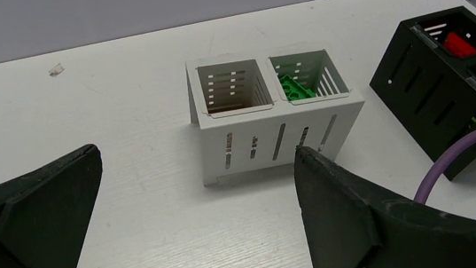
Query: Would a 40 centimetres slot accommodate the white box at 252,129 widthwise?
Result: yes
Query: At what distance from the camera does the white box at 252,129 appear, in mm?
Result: 387
